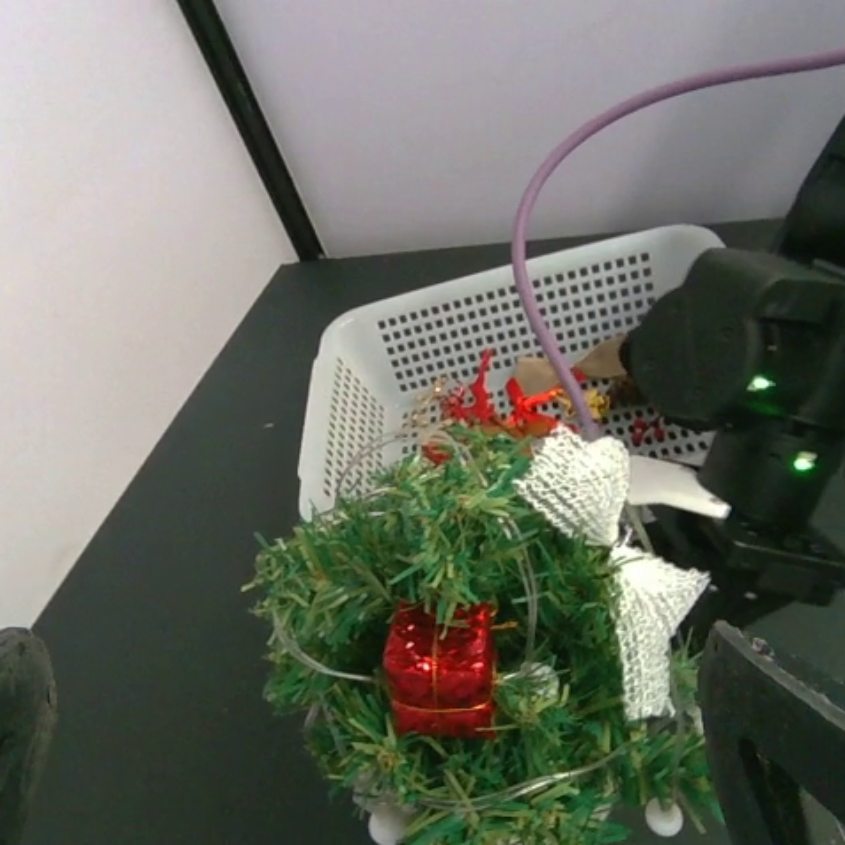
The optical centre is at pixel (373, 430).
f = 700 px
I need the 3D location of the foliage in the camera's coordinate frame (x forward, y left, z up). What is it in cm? (22.2, -2.3, -3.4)
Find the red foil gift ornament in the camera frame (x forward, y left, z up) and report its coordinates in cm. (23.0, -2.1, -7.8)
